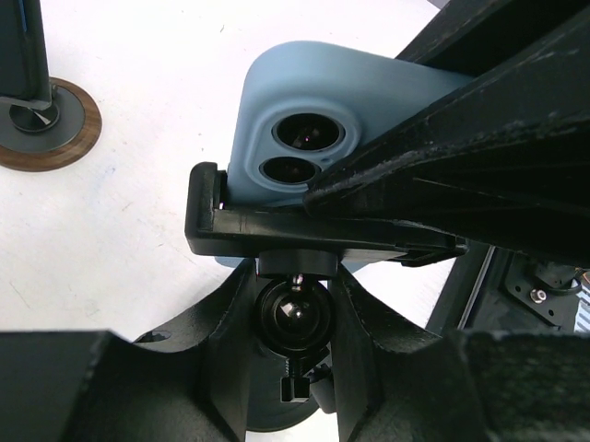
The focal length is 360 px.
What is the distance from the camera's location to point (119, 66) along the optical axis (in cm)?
34.3

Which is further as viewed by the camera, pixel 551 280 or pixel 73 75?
pixel 551 280

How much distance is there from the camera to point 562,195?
0.064m

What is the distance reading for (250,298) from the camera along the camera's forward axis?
0.342 feet

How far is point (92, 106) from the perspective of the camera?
0.315m

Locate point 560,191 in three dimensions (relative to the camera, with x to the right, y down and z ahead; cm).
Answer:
(4.7, -0.6, 6.3)

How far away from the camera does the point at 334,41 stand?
16.80 inches

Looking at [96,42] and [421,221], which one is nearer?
[421,221]

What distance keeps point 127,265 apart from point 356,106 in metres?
0.260

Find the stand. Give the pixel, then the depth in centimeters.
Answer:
[277, 231], 10.5 centimeters

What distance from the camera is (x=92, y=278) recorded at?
0.885 ft

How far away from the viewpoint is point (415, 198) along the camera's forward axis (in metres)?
0.078

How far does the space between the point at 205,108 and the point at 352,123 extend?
310mm

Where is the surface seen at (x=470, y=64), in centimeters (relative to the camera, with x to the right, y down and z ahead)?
(3.2, -3.0, 6.7)

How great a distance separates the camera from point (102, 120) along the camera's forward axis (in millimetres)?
319

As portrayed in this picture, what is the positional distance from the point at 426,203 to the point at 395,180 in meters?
0.012

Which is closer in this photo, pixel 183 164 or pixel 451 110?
pixel 451 110

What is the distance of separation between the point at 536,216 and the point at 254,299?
0.071 metres
